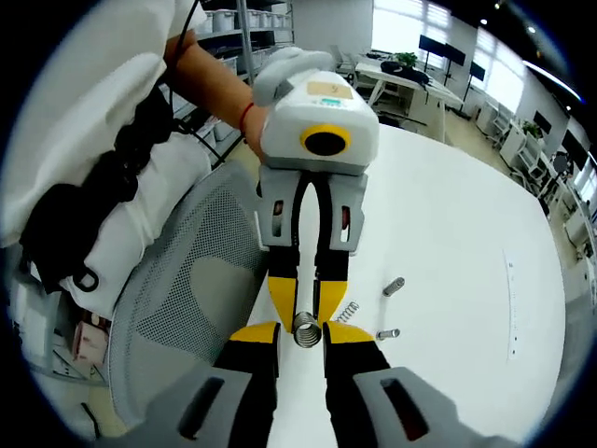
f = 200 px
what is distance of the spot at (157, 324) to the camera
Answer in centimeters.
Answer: The depth is 19.9 cm.
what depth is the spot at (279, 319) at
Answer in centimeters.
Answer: The depth is 28.5 cm.
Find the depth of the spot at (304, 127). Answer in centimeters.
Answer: The spot at (304, 127) sits about 9.3 cm away.
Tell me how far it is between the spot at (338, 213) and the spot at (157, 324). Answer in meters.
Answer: About 0.279 m.
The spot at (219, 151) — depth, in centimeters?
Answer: Close to 162.1 cm.
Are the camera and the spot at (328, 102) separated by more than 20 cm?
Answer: No.
